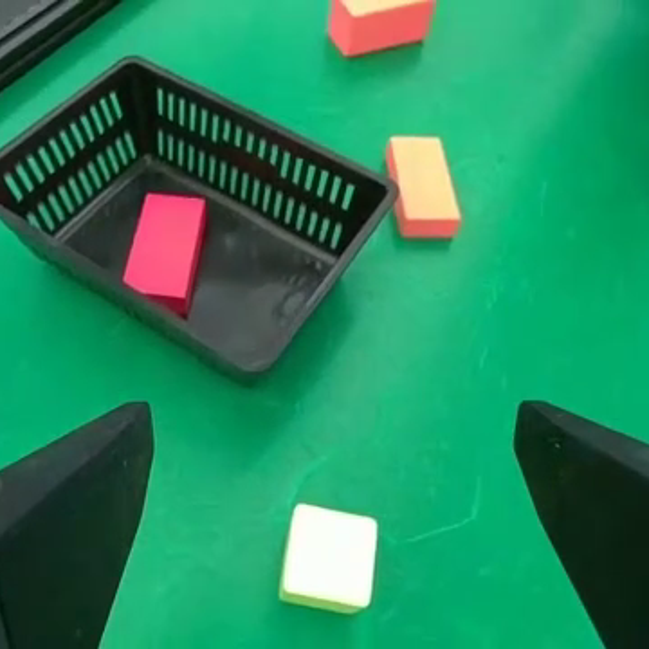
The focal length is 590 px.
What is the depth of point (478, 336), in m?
0.284
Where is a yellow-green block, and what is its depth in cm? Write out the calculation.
Position in the image: (330, 557)
Edge pixels: (322, 608), (339, 510)
Apparent span = sqrt((339 - 322)**2 + (608 - 510)**2) = 99 px
Real span ~ 3.3 cm
Distance from the camera = focal length * real span / apparent span = 590 * 3.3 / 99 = 19.7 cm
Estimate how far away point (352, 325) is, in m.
0.284
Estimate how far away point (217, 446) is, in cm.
25.1
